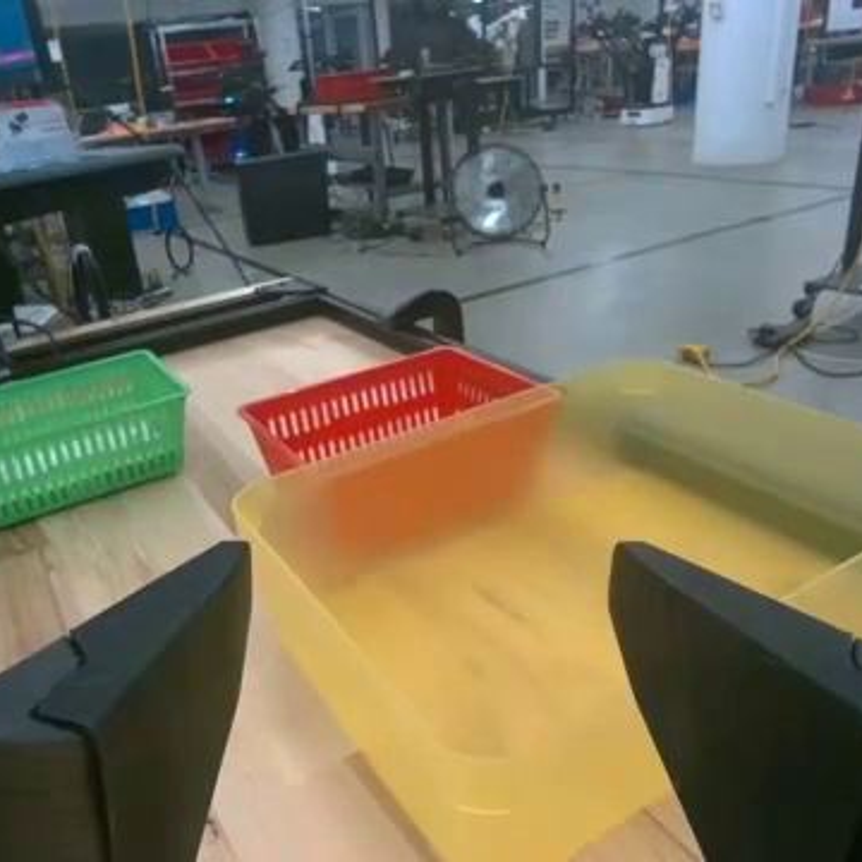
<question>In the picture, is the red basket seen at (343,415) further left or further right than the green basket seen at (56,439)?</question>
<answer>Right</answer>
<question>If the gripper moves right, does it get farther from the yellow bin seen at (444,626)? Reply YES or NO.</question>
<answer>NO</answer>
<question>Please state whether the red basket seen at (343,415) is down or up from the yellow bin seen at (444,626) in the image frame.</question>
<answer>Up</answer>
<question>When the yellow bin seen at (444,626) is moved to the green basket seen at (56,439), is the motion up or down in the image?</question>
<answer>Up</answer>
